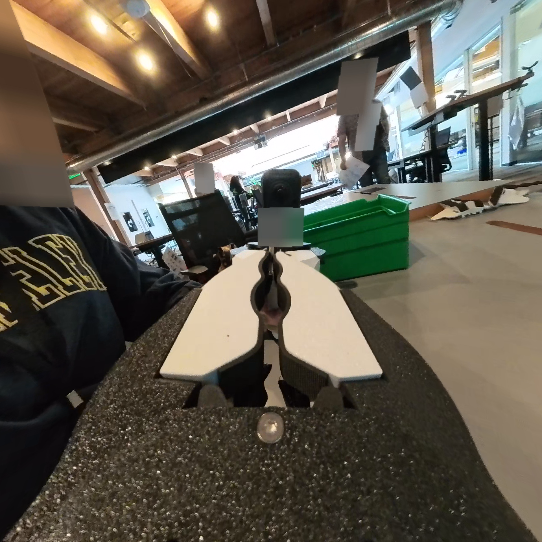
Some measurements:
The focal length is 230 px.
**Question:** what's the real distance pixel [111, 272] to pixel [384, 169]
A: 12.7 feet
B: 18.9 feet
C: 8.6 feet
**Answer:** C

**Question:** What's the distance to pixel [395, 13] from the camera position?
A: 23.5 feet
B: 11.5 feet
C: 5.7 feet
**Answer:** B

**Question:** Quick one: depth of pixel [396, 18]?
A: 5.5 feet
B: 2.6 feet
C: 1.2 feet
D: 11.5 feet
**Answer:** D

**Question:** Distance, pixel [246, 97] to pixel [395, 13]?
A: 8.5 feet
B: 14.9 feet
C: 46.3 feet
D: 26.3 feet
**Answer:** A

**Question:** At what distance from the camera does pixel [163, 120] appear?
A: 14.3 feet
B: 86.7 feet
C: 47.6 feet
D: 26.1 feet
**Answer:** A

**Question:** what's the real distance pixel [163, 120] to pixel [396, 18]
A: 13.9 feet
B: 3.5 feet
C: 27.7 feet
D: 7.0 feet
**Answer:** A

